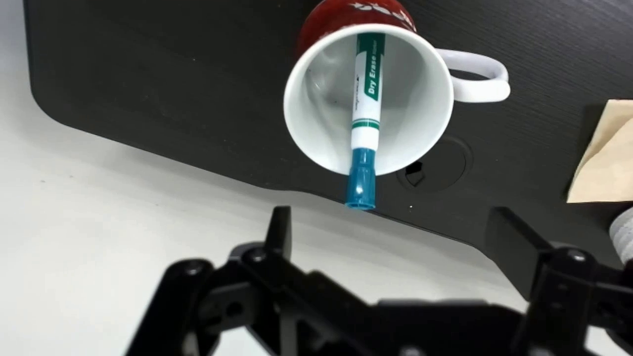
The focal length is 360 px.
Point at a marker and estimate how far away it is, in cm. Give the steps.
Position in the image: (370, 41)
Edge pixels: (352, 120), (380, 122)
Size in the image = √((380 - 352)² + (122 - 120)²) = 28 px
Physical size ≈ 1.7 cm
Depth = focal length × physical size / size in the image = 360 × 1.7 / 28 = 21.9 cm
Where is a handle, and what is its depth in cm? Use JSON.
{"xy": [488, 90], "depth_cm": 20.6}
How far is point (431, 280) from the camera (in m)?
0.488
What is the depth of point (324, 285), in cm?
9.4
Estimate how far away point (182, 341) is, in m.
0.081
